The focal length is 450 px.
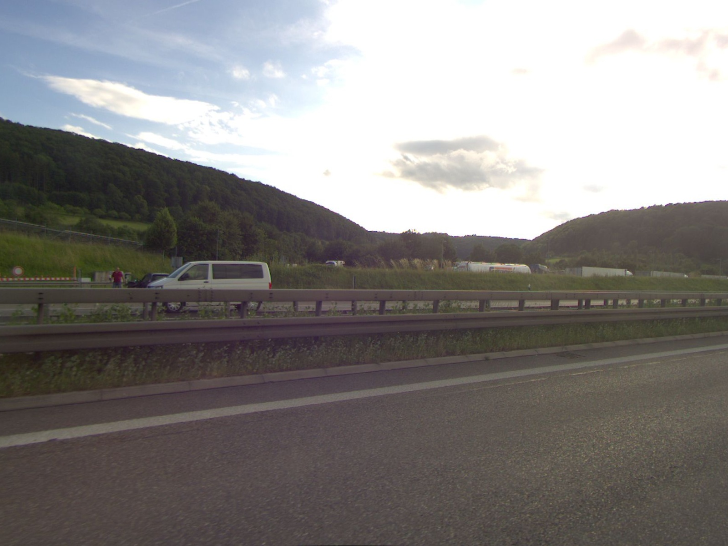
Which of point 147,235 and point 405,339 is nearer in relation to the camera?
point 405,339

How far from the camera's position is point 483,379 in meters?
6.69

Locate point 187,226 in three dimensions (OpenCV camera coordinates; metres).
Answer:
(-25.74, -6.46, 64.53)

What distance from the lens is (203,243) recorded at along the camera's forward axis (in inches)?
2583

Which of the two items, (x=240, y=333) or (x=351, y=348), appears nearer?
(x=240, y=333)

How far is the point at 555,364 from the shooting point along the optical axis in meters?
7.97

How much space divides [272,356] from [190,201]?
2740 inches

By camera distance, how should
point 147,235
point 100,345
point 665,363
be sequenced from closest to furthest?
point 100,345
point 665,363
point 147,235

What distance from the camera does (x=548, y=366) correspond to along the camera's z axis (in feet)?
25.5

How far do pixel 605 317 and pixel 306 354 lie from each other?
935cm

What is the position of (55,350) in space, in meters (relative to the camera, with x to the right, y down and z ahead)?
(-3.89, 0.93, 5.51)

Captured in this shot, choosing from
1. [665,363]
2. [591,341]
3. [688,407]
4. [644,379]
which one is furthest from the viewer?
[591,341]

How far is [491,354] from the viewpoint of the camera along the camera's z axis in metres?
8.66

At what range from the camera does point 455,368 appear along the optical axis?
7.33m

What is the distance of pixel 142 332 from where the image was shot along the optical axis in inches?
230

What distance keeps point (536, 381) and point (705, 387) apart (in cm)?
237

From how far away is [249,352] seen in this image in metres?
6.73

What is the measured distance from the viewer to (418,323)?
8434mm

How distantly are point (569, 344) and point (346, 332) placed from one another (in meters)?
5.38

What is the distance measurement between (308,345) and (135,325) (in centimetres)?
260

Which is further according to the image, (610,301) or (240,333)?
(610,301)

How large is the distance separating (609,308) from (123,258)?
51095 millimetres

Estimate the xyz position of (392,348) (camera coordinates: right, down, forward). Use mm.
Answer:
(503, 1282, 7936)
